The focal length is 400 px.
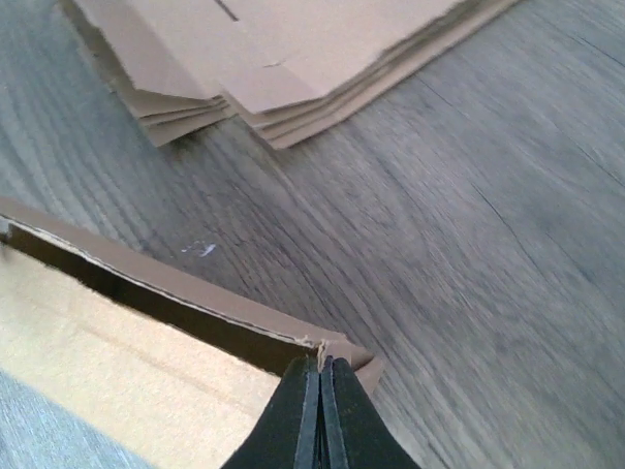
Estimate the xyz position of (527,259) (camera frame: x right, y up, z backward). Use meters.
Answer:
(0.149, -0.018, -0.278)

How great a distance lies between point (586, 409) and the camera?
0.246 metres

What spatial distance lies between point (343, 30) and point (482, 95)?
0.409ft

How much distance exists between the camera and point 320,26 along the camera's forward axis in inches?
13.14

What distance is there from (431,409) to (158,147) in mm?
269

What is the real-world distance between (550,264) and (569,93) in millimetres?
149

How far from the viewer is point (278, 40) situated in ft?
1.086

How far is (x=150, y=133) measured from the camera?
29.4cm

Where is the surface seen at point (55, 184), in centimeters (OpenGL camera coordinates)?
(-19.6, 3.8, -30.4)

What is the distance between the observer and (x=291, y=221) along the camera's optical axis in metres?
0.290

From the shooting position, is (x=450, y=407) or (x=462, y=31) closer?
(x=450, y=407)

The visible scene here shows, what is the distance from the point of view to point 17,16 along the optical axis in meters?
0.358

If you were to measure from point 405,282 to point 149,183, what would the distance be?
0.660 feet

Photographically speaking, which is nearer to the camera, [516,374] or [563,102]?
[516,374]

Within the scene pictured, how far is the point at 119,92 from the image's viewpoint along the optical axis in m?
0.281

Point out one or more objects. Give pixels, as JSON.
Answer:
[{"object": "box wall", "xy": [138, 287]}]

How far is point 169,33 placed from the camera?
0.335 meters

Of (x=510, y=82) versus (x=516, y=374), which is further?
(x=510, y=82)
